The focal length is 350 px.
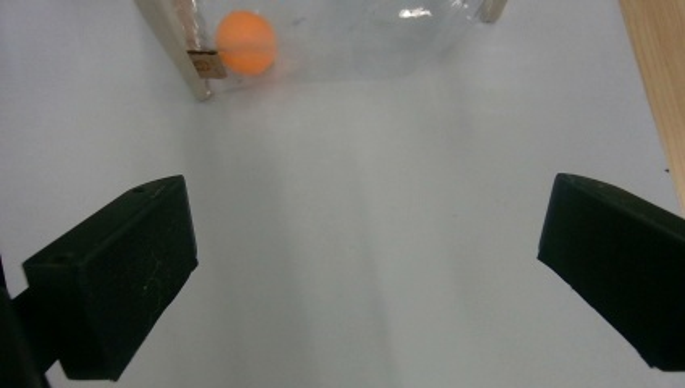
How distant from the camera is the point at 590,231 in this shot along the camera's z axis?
0.251 feet

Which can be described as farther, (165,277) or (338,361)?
(338,361)

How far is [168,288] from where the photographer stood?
7.8 cm

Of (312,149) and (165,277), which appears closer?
(165,277)

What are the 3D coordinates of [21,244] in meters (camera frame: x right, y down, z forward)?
(-0.231, 0.036, 0.252)

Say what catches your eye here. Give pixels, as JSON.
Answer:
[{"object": "orange ball", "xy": [246, 42]}]

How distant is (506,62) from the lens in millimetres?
266

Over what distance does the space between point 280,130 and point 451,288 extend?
172 millimetres

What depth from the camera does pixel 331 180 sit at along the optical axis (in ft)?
0.850

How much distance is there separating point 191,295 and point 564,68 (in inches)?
12.87

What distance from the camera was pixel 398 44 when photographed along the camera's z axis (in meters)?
0.265

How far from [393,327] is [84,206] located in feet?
0.793

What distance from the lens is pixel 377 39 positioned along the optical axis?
0.265 m

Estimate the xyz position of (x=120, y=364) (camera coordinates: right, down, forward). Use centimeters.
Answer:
(-4.0, 3.1, 6.3)

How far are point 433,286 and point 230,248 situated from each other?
0.495 ft

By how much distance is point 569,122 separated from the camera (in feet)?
0.869

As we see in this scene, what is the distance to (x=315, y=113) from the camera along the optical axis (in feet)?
0.859
